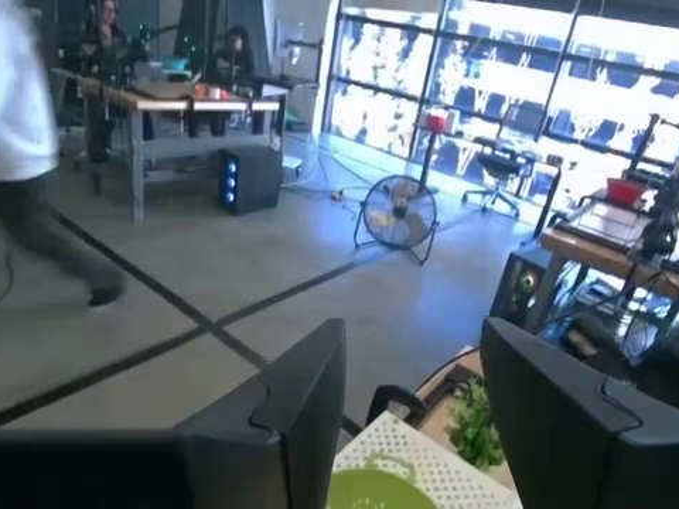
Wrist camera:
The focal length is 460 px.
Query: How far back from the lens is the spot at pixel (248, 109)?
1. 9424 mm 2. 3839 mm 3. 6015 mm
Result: 2
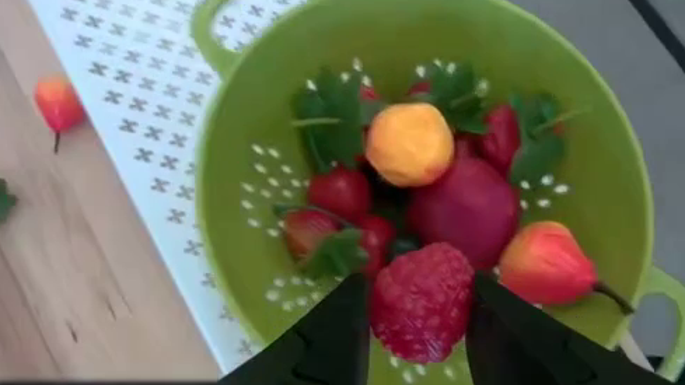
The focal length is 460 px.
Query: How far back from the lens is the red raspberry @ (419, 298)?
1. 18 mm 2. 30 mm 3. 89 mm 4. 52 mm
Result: 3
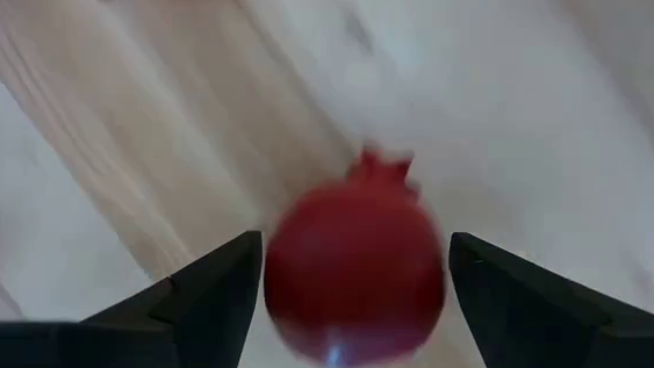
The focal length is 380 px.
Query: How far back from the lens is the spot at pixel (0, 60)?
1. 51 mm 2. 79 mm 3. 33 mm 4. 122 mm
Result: 4
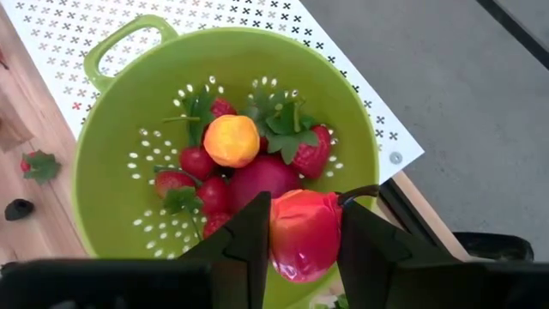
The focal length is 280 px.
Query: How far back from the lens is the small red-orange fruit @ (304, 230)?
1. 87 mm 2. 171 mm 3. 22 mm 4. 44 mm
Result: 1
